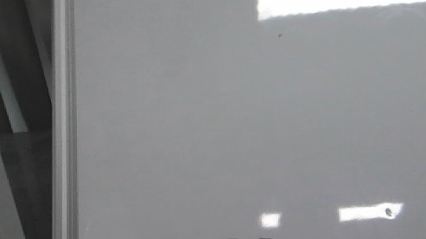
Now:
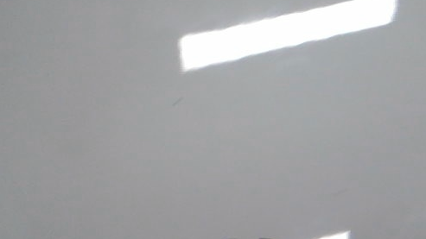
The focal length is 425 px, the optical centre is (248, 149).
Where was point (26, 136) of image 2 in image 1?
[123, 57]
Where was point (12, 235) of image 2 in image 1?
[102, 149]
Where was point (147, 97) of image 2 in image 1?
[241, 33]
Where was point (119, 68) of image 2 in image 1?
[217, 1]
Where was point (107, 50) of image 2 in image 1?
out of view
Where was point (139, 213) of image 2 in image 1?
[221, 147]
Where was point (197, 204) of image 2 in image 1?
[278, 147]
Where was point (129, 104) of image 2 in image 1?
[223, 39]
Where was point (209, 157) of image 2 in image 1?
[296, 103]
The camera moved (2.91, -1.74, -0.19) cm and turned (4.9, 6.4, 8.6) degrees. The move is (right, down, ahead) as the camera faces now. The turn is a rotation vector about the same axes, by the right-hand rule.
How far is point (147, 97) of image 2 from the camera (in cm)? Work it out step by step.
Same point in image 1: (241, 33)
Lens distortion: small
Corrected for the turn = (241, 33) rotated by (-4.9, -6.4, -8.6) degrees = (179, 76)
Parallax in x = 179 - 147 = 32 px
Pixels from centre = 179 - 248 = -69 px
Depth = (focal length * move right - pixels from centre * move ahead) / parallax = (425 * 2.91 - (-69) * (-0.19)) / 32 = (1236.75 - 13.11) / 32 = 1223.64 / 32 = 38.2 cm
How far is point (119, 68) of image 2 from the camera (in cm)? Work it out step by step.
Same point in image 1: (217, 1)
Lens distortion: small
Corrected for the turn = (217, 1) rotated by (-4.9, -6.4, -8.6) degrees = (151, 48)
Parallax in x = 151 - 119 = 32 px
Pixels from centre = 151 - 248 = -97 px
Depth = (focal length * move right - pixels from centre * move ahead) / parallax = (425 * 2.91 - (-97) * (-0.19)) / 32 = (1236.75 - 18.43) / 32 = 1218.32 / 32 = 38.1 cm
